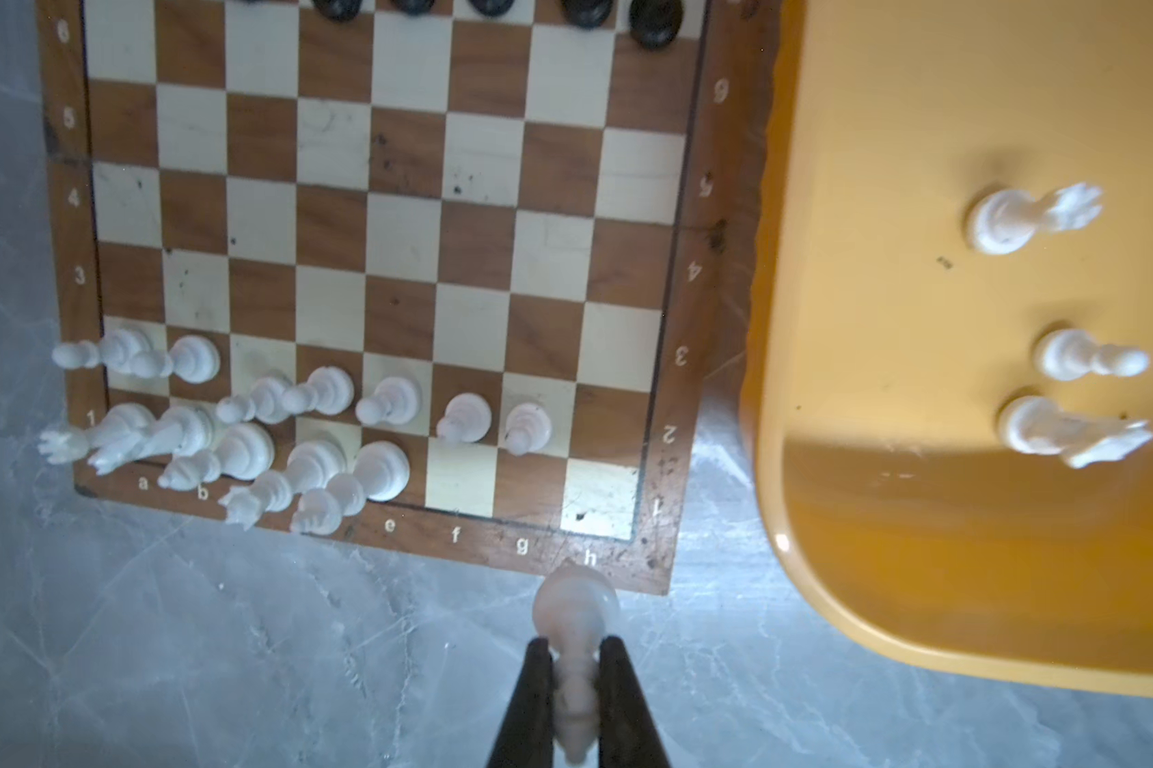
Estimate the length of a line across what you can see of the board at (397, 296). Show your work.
Real size ≈ 23.9 cm
Edge pixels: (59, 296), (713, 296)
Apparent size = 713 − 59 = 654 px
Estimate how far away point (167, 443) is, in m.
0.161
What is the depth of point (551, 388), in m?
0.159
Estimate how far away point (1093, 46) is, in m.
0.138
